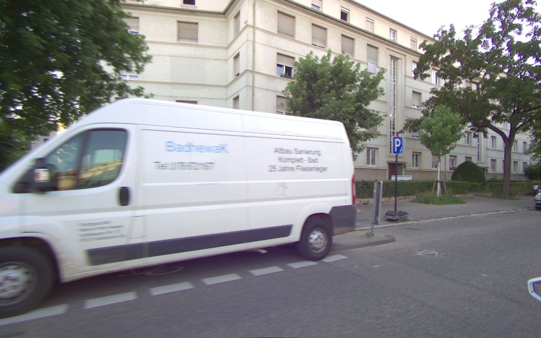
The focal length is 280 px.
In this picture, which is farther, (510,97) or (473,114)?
(473,114)

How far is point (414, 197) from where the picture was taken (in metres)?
15.9

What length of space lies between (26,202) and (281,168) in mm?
3161

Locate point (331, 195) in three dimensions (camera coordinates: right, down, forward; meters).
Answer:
(1.07, 0.42, 5.03)

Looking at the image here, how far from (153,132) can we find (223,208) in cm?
135

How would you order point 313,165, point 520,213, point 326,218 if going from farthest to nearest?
1. point 520,213
2. point 326,218
3. point 313,165

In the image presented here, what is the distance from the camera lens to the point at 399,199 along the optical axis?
624 inches

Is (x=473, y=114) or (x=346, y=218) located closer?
(x=346, y=218)

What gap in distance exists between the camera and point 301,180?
4714 millimetres

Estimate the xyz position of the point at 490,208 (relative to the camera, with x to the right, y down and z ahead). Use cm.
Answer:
(1035, 173, 1314)

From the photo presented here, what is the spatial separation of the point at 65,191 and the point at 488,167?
1839 inches

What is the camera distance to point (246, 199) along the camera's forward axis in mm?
4163

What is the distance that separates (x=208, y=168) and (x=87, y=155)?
1.43 metres

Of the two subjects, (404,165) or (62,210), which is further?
(404,165)

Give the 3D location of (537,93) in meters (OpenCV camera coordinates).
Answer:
(14.28, -4.00, 14.97)

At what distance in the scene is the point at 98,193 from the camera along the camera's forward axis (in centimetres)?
318

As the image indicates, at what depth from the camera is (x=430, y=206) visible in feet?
44.0

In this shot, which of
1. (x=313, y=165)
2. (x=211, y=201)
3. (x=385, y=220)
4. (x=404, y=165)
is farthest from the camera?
(x=404, y=165)

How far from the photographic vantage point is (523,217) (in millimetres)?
10233

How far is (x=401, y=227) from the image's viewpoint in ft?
27.2

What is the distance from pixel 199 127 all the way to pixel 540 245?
744 cm

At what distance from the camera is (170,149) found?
3.66 m

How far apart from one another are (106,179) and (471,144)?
4184 cm
